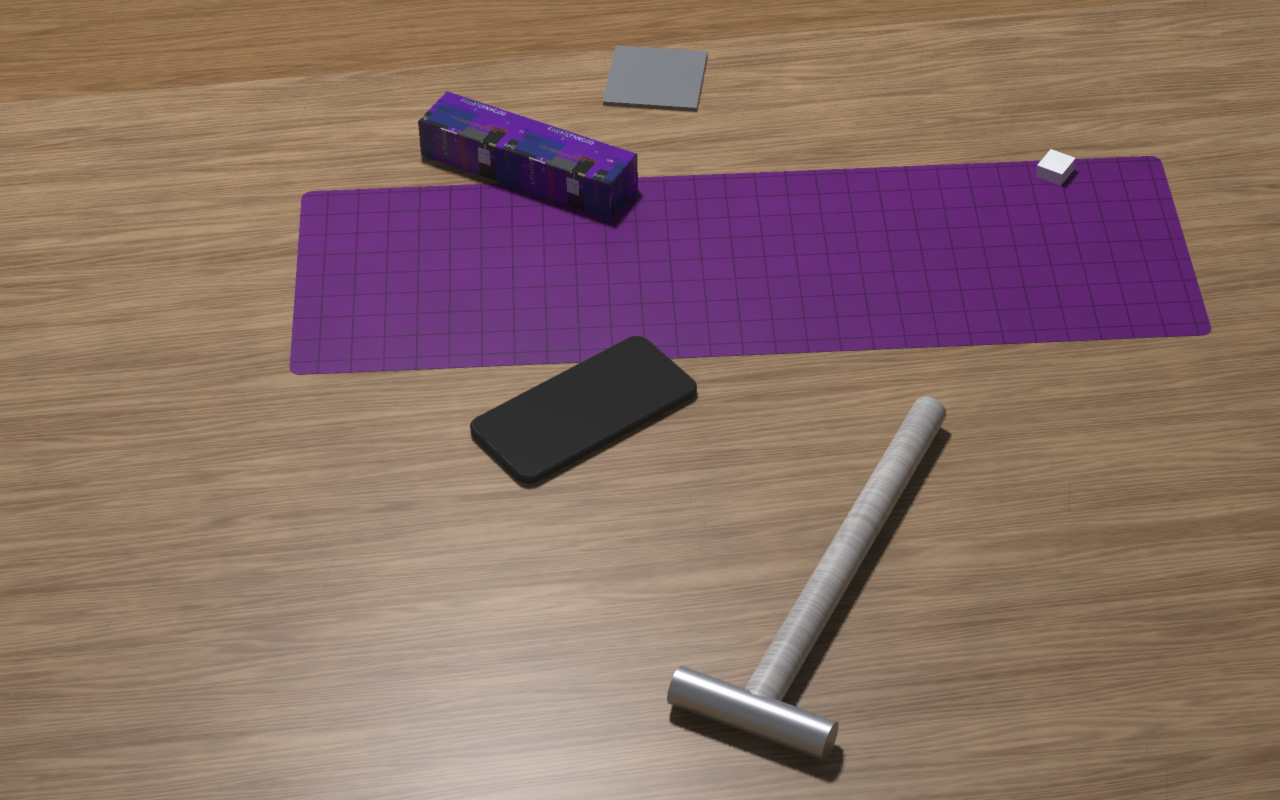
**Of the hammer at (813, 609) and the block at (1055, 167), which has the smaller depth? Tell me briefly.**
Looks like the hammer.

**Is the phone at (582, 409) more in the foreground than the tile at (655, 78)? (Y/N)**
Y.

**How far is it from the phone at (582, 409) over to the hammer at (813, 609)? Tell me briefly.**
About 0.9 ft, straight-line.

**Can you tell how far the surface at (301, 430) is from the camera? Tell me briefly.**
I'd estimate 6.4 ft.

